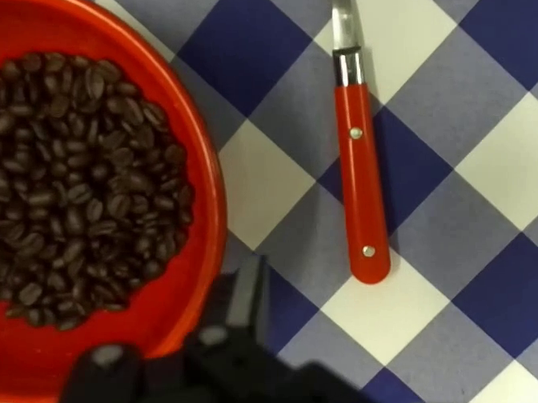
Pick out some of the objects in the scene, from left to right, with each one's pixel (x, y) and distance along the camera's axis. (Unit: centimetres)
1. coffee bean: [32, 61], 24.0 cm
2. coffee bean: [45, 196], 24.5 cm
3. coffee bean: [59, 105], 24.1 cm
4. coffee bean: [74, 220], 24.6 cm
5. coffee bean: [78, 194], 24.4 cm
6. coffee bean: [94, 81], 23.8 cm
7. coffee bean: [118, 206], 24.5 cm
8. coffee bean: [131, 109], 24.0 cm
9. coffee bean: [154, 113], 23.9 cm
10. coffee bean: [154, 269], 25.2 cm
11. coffee bean: [174, 154], 23.8 cm

